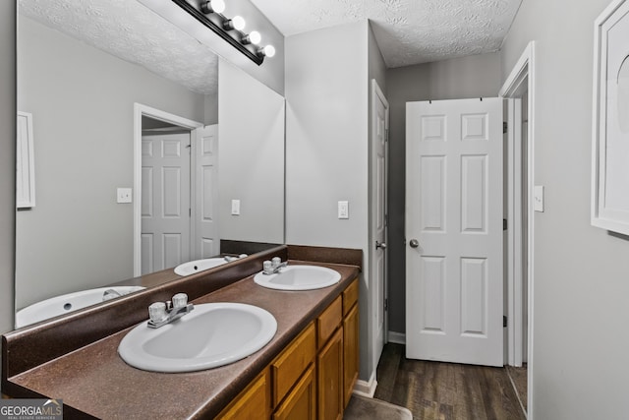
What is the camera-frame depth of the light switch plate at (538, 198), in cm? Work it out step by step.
Edges: (538, 185), (538, 212)
True size parallel to the image plane ≈ 13.1 cm
Size in pixels = 212 − 185 = 27 px
Focal length ≈ 320 px
Distance from the camera = focal length × true size ÷ size in pixels = 320 × 13.1 ÷ 27 = 155.3 cm
